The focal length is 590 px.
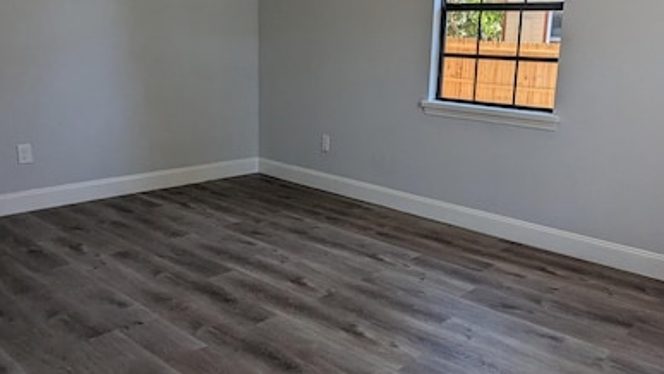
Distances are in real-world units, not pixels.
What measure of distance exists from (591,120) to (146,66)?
3100mm

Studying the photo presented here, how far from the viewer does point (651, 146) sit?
2.92 metres

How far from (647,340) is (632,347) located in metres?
0.11

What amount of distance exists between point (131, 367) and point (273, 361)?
0.50 meters

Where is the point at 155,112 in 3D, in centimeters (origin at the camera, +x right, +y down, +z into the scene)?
(-131, -56, 452)

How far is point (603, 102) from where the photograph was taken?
306 cm

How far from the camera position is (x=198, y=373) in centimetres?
217

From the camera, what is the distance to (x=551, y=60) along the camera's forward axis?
3270 mm

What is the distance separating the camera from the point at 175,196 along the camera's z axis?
14.6ft

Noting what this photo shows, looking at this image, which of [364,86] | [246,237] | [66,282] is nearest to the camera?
[66,282]

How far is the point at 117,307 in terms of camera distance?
2.66 metres

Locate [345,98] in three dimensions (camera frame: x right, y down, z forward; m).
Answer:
(0.11, -0.67, 4.41)

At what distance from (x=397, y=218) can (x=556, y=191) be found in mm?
1113

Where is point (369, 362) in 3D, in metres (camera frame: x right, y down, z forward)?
(0.15, 0.66, 2.22)

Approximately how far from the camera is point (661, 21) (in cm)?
278

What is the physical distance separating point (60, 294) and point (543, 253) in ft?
8.29

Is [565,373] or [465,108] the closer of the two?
[565,373]

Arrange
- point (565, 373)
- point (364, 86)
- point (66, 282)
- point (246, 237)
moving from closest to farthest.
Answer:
point (565, 373), point (66, 282), point (246, 237), point (364, 86)

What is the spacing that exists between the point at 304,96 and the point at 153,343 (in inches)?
108

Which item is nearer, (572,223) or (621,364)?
(621,364)

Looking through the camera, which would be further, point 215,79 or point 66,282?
point 215,79

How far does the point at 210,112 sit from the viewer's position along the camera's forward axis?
4.85m

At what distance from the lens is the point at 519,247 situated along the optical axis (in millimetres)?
3455
